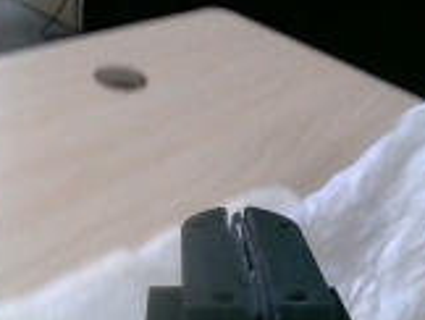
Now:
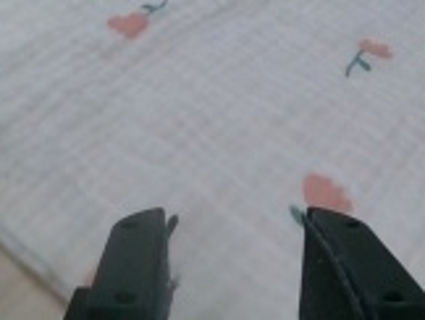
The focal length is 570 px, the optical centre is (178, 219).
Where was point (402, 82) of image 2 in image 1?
out of view
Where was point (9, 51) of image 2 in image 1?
out of view
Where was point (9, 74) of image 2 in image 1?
out of view
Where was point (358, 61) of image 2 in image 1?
out of view
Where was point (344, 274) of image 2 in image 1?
on the gripper
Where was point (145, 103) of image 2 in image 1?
out of view
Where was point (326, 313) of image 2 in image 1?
on the gripper
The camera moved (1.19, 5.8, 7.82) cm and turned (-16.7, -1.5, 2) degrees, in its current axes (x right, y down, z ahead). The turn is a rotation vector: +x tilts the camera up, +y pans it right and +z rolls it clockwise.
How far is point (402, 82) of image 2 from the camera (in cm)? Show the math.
Match in image 1: out of view, so can't triangulate
Depth by eye: about 22.4 cm
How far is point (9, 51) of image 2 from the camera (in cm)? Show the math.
Match in image 1: out of view, so can't triangulate
Depth by eye: about 20.1 cm
